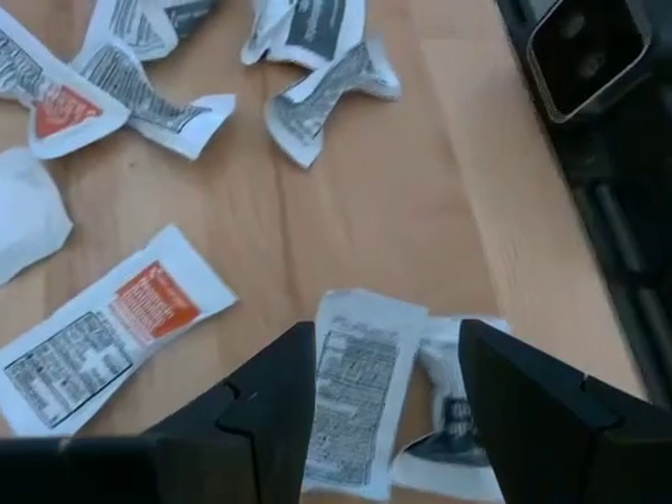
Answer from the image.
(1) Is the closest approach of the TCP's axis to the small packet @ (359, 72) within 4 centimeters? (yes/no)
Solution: No.
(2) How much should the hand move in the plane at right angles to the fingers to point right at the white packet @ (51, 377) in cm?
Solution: left: 9, then down: 2
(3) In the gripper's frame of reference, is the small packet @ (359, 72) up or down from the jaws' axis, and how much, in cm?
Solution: up: 6
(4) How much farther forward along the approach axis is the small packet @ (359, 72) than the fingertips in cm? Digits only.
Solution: 8
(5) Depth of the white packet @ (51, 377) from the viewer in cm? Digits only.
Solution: 12
